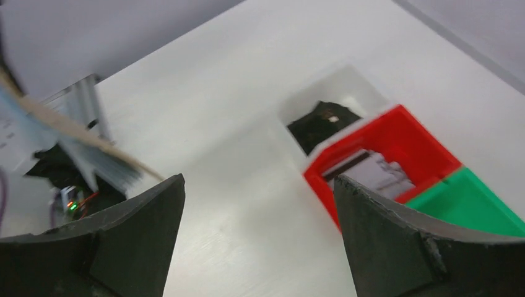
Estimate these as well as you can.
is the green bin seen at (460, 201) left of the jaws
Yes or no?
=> no
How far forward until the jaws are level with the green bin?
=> 9.8 centimeters
